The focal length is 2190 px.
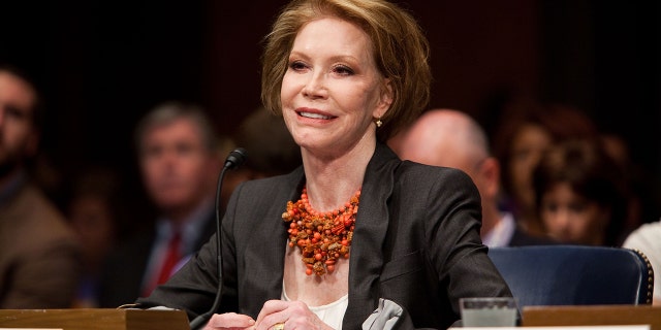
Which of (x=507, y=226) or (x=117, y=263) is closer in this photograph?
(x=507, y=226)

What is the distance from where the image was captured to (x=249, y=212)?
573 centimetres

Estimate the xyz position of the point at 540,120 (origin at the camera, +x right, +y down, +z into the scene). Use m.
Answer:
(1.07, -0.23, 11.19)

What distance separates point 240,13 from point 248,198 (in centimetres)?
974

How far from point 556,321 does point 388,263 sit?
1411 millimetres

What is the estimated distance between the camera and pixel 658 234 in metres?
7.11

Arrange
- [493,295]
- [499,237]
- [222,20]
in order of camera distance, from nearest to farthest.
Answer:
[493,295], [499,237], [222,20]

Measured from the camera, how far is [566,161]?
9555 mm

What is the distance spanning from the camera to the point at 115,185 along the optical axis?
14.6 m

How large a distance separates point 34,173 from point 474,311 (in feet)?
35.3

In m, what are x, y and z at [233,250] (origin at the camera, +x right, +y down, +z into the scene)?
(-0.25, 0.22, 5.70)

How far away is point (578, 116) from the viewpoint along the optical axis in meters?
10.9

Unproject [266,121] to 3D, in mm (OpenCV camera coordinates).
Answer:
(-240, -166, 8297)

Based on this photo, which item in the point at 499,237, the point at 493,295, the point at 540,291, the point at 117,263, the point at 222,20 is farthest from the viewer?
the point at 222,20

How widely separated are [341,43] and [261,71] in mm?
717

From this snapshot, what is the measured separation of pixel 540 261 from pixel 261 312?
1669 mm

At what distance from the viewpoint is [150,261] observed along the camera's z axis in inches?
427

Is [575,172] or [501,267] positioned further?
[575,172]

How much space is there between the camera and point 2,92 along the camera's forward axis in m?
10.0

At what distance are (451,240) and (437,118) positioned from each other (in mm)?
4637

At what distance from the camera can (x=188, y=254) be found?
10.2 m

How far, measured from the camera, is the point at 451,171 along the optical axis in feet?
17.3

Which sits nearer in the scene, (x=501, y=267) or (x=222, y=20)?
(x=501, y=267)
